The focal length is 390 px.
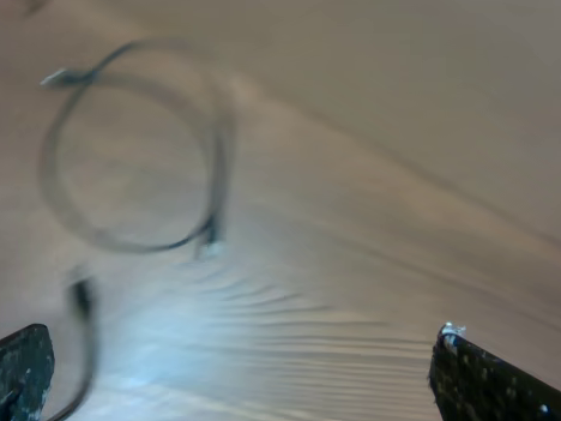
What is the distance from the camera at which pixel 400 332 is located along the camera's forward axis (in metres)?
0.508

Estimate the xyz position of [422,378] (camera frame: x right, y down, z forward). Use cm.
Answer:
(17.7, 21.1, 50.4)

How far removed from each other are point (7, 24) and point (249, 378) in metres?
0.428

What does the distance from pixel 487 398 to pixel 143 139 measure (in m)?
0.390

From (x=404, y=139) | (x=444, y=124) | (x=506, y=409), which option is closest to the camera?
(x=506, y=409)

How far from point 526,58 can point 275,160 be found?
11.59 inches

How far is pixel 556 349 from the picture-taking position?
26.63 inches

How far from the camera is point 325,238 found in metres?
0.492

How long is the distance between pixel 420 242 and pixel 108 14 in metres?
0.504

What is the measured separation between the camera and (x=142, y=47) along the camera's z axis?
43.6 centimetres

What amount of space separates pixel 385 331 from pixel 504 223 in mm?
363

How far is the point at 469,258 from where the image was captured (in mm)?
632

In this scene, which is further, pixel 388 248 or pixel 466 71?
pixel 388 248

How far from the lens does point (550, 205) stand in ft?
2.223

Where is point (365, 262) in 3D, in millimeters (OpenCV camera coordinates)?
(108, 67, 515)

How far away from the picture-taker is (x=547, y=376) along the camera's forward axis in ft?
2.097

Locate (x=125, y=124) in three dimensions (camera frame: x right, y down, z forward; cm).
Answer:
(-16.4, -9.1, 39.7)

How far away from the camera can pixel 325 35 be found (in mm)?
441

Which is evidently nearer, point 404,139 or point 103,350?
point 103,350

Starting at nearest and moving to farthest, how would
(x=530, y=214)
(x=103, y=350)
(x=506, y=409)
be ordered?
1. (x=506, y=409)
2. (x=103, y=350)
3. (x=530, y=214)

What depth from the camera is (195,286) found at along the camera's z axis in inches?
15.11

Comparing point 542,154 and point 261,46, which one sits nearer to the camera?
point 261,46

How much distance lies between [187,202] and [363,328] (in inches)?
10.21
